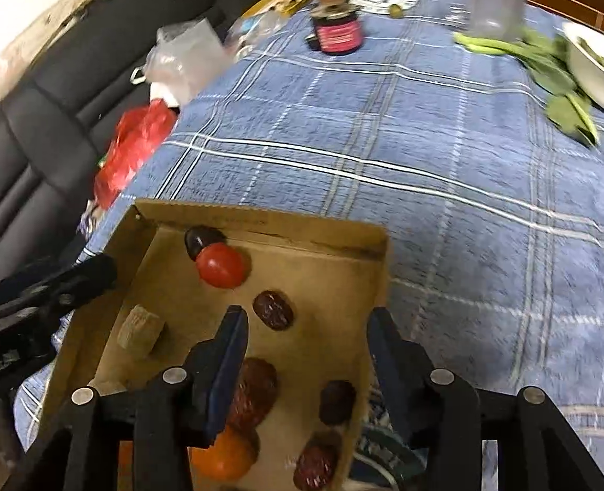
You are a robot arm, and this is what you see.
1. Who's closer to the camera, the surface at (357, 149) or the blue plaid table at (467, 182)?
The blue plaid table at (467, 182).
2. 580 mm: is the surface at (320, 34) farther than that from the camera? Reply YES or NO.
NO.
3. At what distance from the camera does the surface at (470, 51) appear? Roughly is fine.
292 mm.
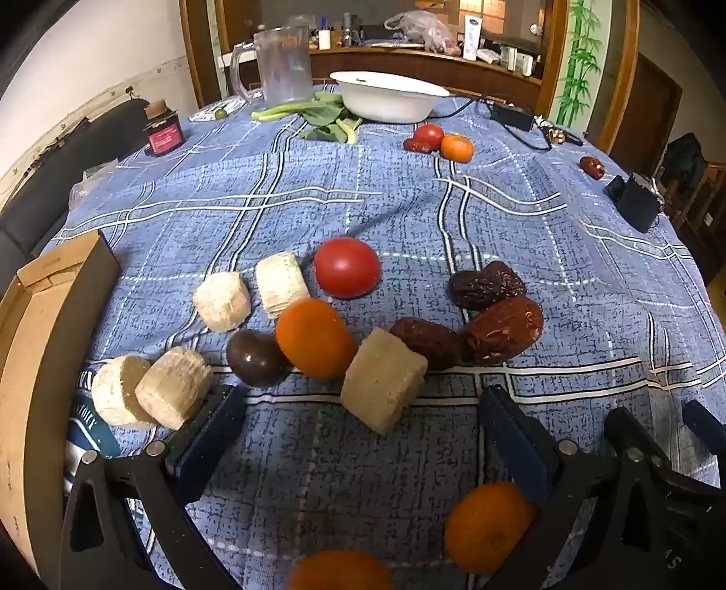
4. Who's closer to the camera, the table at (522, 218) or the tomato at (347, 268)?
The tomato.
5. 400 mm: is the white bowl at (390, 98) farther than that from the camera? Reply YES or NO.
NO.
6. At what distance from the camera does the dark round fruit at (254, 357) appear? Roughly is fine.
103 mm.
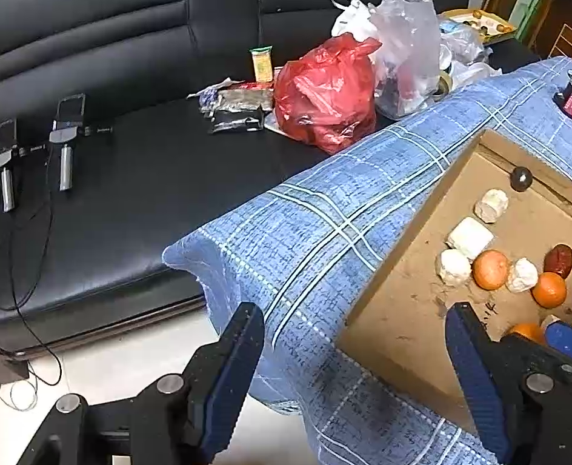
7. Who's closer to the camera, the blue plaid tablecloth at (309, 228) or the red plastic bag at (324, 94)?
The blue plaid tablecloth.
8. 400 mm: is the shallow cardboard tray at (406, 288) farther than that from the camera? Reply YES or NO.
NO.
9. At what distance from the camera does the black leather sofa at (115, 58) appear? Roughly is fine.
821 mm.
